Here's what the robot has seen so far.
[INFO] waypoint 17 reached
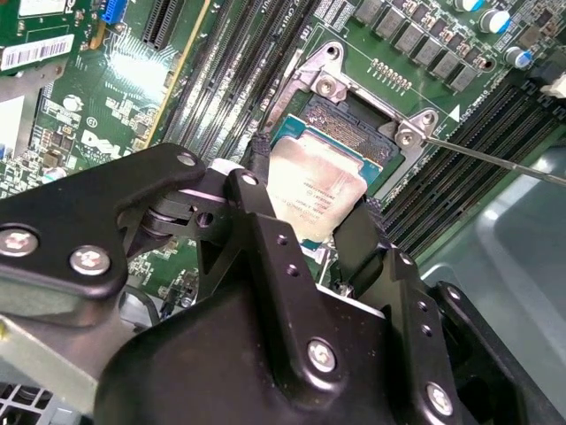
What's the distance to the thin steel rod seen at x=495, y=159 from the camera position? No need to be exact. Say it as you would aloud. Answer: thirteen centimetres
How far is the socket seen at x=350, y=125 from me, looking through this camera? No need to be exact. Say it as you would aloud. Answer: seventeen centimetres
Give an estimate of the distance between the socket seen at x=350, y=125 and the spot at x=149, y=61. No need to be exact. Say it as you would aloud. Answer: ten centimetres
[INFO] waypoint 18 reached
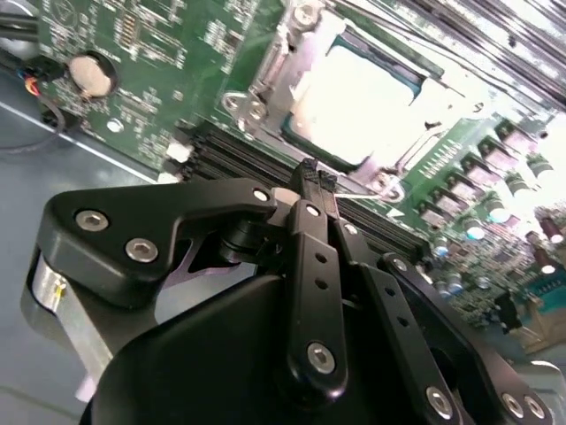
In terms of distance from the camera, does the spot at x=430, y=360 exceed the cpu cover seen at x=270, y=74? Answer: no
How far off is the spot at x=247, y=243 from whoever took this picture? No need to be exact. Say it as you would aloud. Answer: eleven centimetres
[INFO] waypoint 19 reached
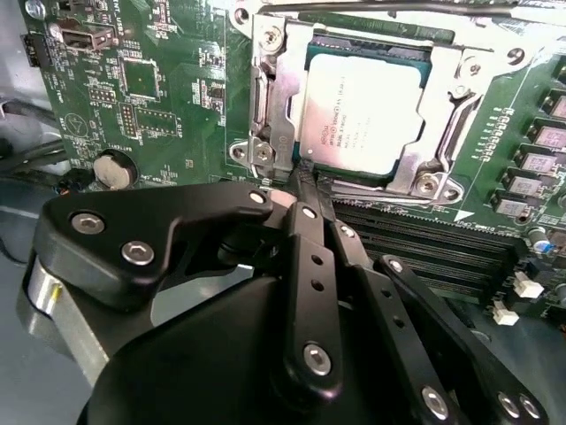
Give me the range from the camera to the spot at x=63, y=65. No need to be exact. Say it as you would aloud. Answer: fifteen centimetres
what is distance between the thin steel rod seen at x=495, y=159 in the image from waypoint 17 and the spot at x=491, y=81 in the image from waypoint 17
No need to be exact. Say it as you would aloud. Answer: five centimetres
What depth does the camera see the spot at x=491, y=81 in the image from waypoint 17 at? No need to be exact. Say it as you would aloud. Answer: sixteen centimetres
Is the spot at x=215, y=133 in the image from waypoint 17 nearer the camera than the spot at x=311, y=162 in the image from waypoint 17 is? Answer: no
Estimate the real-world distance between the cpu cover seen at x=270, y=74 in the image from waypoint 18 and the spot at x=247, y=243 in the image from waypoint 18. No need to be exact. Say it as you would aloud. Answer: eight centimetres
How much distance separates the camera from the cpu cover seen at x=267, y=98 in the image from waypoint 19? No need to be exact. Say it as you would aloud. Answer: fourteen centimetres
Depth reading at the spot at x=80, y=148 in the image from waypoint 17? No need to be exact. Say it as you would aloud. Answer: eighteen centimetres
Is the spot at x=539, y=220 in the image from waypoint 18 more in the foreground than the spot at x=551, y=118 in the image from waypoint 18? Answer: no
